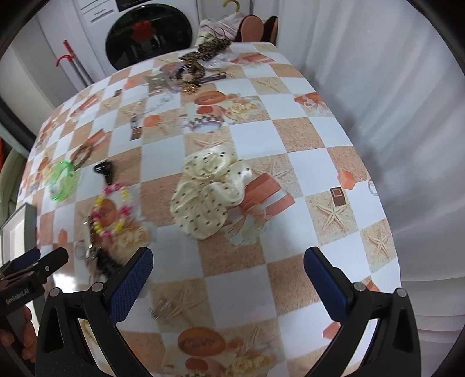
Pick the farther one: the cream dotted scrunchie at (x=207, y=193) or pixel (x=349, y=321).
cream dotted scrunchie at (x=207, y=193)

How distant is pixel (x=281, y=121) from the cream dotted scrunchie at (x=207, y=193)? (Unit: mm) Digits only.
172

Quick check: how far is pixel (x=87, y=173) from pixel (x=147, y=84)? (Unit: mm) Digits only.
222

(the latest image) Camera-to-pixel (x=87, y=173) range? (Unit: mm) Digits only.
228

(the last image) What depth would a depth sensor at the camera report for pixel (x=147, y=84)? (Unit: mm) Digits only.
298

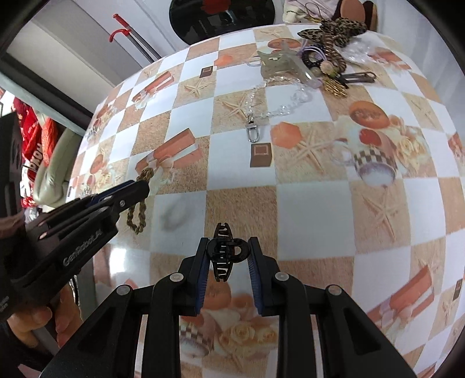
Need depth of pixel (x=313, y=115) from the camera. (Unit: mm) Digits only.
153

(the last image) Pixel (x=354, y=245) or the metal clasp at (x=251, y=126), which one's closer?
pixel (x=354, y=245)

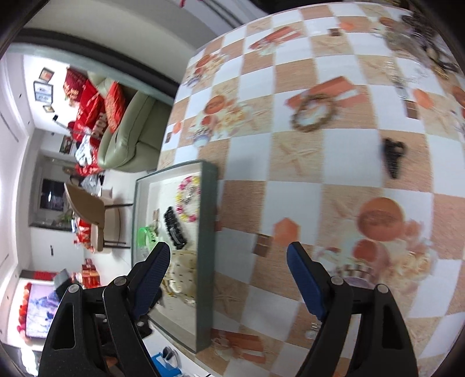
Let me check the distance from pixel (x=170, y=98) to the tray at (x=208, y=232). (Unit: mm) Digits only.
950

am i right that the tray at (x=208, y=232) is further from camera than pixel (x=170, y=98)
No.

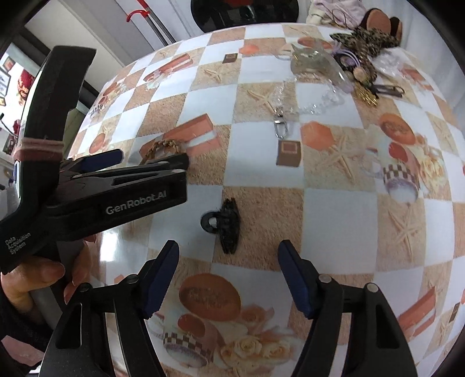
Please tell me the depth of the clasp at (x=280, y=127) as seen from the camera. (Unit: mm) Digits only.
148

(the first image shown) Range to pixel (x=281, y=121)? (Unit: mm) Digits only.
246

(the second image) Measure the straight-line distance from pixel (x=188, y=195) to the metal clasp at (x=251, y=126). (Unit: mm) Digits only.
96

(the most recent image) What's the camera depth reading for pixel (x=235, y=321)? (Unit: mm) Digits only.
115

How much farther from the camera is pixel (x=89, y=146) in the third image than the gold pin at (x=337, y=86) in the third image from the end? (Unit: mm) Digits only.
1805

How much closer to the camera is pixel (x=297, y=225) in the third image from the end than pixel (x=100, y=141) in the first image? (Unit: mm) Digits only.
113

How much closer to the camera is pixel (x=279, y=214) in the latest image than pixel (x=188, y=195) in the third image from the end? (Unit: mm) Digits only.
48

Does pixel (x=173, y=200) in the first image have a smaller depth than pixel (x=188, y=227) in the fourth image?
No.

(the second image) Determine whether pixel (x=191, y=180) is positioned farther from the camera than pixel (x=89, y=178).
No.

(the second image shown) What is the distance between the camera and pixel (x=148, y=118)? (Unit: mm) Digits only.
240

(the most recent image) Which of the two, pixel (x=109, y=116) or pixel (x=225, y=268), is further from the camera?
pixel (x=109, y=116)

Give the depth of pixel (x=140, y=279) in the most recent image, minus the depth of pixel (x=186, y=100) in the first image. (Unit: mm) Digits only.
-194

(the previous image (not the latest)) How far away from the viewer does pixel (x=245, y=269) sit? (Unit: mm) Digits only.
206

